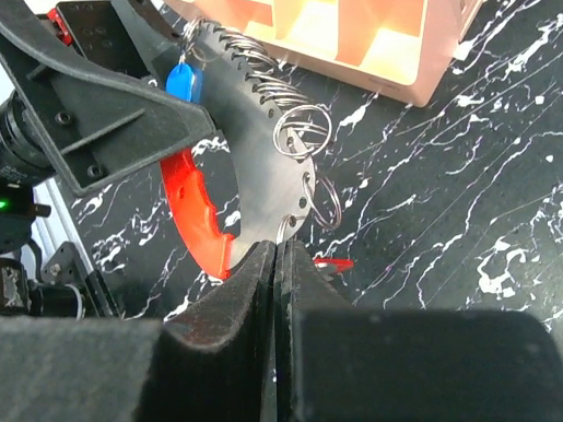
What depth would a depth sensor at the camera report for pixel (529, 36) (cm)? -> 33.4
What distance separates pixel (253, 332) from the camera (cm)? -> 8.6
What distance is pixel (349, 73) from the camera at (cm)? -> 38.7
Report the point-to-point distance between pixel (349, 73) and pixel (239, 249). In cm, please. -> 26.0
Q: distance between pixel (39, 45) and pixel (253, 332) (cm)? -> 18.6
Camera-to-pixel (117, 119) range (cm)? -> 20.7
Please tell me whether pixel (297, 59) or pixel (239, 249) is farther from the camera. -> pixel (297, 59)
